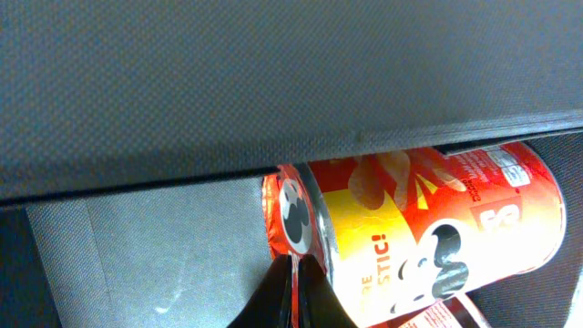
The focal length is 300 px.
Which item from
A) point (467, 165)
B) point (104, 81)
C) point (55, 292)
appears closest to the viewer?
point (104, 81)

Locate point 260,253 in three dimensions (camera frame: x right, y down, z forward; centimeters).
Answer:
(-1.6, 4.4, 14.6)

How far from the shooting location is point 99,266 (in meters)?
0.12

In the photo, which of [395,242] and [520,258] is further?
[520,258]

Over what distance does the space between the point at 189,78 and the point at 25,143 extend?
2.5 cm

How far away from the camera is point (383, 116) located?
0.199ft

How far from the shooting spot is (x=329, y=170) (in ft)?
0.28

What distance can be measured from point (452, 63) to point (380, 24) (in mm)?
20

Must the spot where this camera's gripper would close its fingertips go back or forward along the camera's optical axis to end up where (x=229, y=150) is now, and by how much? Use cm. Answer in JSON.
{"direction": "back", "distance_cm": 4.5}

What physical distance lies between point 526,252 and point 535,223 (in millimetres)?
11

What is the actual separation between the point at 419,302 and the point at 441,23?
0.08m

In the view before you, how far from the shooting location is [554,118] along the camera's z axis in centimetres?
7.6

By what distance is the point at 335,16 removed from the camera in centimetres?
6.1

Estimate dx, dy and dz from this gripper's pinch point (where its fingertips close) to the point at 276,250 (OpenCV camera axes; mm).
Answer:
(-7, 3, 33)

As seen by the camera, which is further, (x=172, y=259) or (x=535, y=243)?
(x=172, y=259)

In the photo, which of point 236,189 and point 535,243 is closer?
point 535,243

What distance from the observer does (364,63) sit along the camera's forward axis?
6.1 cm

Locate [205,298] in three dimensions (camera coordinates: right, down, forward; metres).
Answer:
(-0.043, 0.065, 0.142)

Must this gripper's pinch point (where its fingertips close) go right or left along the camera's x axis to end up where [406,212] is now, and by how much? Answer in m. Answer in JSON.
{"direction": "right", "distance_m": 0.033}

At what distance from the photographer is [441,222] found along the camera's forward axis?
86mm

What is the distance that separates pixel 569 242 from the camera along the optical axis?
114mm

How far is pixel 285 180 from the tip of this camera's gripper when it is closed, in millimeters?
30

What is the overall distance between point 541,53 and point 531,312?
0.374ft

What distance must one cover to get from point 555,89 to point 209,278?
0.15 metres

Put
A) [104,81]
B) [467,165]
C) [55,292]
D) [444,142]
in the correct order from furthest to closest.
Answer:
[55,292] > [467,165] > [444,142] > [104,81]

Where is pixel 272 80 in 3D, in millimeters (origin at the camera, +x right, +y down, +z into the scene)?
(-4, -15, 55)

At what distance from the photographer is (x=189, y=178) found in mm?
50
